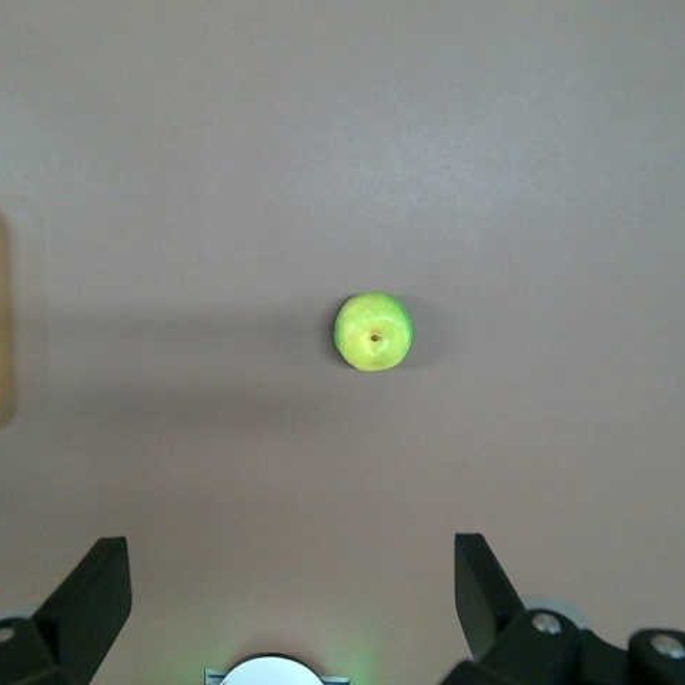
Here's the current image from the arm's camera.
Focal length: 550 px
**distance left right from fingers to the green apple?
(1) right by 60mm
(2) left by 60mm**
1

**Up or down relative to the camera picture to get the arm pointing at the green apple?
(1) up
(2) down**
1

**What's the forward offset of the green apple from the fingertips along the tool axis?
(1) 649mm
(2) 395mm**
2

